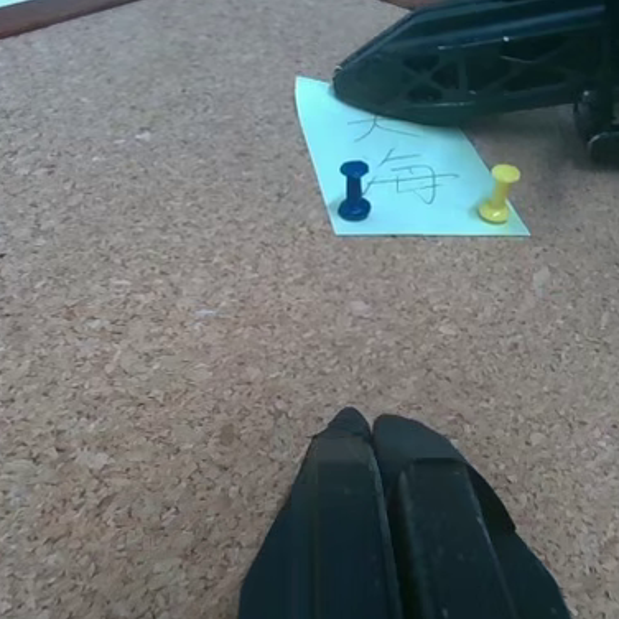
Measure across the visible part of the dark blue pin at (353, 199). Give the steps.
Physical span ≈ 1.4 cm
Endpoints: (353, 162), (353, 221)
Span in pixels = 221 - 162 = 59 px
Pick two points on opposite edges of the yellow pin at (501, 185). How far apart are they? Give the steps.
Physical span ≈ 1.4 cm
Endpoints: (490, 221), (509, 164)
Span in pixels = √((509 - 490)² + (221 - 164)²) = 60 px
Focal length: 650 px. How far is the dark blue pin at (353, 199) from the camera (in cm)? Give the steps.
Depth = focal length × physical span / span in pixels = 650 × 1.4 / 59 = 15.4 cm
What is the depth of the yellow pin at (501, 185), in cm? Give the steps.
Depth = focal length × physical span / span in pixels = 650 × 1.4 / 60 = 15.2 cm
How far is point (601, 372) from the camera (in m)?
0.132
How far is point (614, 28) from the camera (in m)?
0.170
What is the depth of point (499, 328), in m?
0.138
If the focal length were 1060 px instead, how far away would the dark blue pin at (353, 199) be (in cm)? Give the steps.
Depth = focal length × physical span / span in pixels = 1060 × 1.4 / 59 = 25.2 cm
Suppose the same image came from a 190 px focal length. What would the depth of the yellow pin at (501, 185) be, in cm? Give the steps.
Depth = focal length × physical span / span in pixels = 190 × 1.4 / 60 = 4.4 cm
